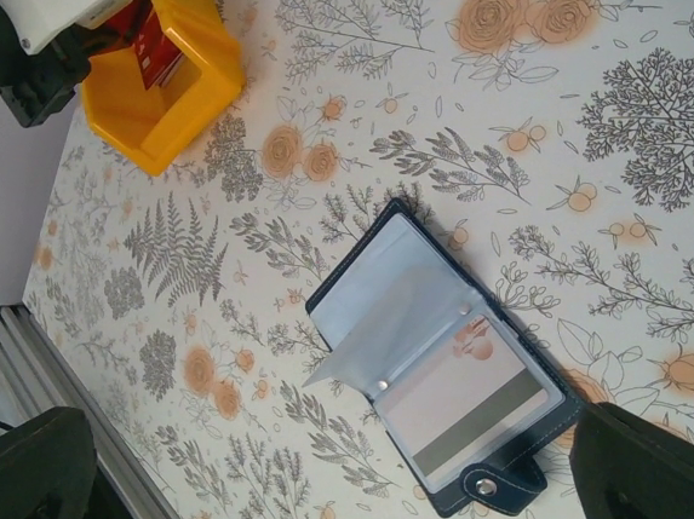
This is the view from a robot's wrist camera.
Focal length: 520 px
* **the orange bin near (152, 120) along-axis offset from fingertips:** 38.5 cm.
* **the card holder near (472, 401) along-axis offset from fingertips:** 14.7 cm.
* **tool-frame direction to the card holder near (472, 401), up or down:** Down.
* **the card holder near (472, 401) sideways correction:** Right 7.2 cm.
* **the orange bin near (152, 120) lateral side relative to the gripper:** Left.
